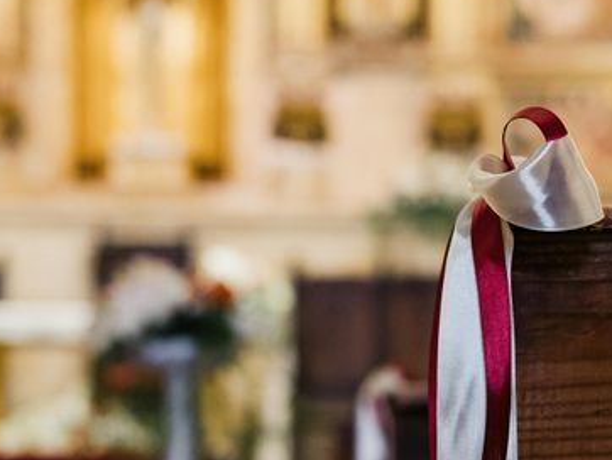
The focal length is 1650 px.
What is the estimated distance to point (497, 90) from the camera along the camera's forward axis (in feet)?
35.1

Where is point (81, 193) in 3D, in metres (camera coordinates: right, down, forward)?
(-1.43, -0.23, 10.63)

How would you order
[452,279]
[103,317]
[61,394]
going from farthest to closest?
[61,394], [103,317], [452,279]

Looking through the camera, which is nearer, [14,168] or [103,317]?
[103,317]

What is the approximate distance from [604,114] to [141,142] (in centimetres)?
299

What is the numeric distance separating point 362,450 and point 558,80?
242 inches

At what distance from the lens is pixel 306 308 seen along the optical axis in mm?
9711

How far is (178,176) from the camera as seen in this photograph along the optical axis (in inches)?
418

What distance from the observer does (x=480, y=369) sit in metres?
1.84

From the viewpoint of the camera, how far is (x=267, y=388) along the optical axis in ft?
30.0

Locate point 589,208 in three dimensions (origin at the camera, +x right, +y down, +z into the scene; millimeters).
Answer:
(306, -23, 1778)

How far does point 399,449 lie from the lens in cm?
348

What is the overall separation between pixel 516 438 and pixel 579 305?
18cm

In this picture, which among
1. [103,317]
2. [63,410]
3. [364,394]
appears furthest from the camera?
[63,410]

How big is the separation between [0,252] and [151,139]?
1.20m

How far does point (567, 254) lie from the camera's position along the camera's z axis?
1.91 m

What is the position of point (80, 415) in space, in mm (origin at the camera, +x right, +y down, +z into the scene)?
(-1151, 945, 8459)

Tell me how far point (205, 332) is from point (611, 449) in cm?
263

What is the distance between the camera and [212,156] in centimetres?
1106

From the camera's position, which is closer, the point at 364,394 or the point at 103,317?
the point at 103,317

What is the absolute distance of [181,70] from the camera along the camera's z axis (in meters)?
11.1

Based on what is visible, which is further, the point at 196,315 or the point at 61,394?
the point at 61,394

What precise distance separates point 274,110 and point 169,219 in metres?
0.98
